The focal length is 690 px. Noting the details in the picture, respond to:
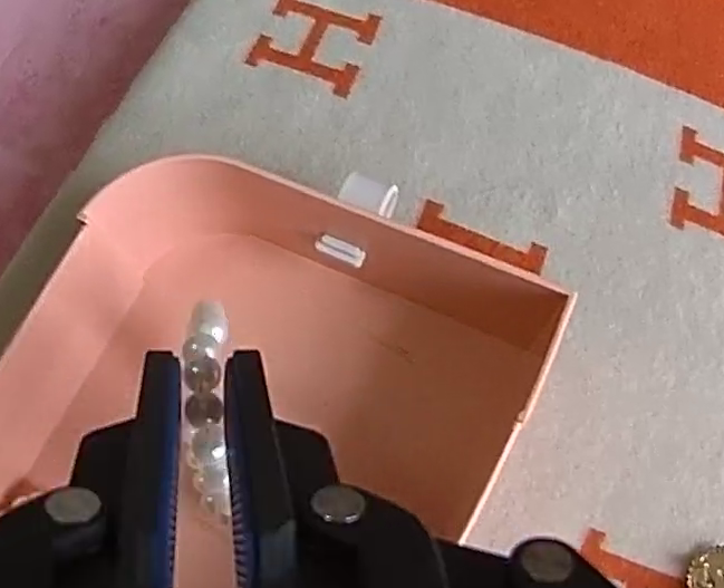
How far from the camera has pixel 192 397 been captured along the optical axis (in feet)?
0.424

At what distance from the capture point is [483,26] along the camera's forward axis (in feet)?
0.848

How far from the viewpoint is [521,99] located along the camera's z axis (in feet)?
0.805

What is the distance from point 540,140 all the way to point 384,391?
10.7cm

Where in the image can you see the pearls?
(205, 374)

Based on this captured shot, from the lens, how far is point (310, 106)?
0.248 metres

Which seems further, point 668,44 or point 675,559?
point 668,44

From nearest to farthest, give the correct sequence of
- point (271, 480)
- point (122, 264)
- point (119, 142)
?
point (271, 480)
point (122, 264)
point (119, 142)

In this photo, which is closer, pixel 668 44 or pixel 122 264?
pixel 122 264

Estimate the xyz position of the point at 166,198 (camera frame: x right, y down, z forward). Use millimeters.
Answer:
(-58, -28, 196)

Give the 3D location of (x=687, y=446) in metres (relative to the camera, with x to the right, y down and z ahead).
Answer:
(0.106, 0.051, 0.198)

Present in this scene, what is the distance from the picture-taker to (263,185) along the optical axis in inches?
7.36

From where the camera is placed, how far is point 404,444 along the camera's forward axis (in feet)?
0.655

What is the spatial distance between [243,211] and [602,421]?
0.427 feet

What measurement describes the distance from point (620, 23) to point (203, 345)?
0.224 m

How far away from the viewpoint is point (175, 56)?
0.853 feet

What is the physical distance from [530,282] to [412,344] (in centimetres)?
5.2

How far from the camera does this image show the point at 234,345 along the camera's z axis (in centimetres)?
21.1
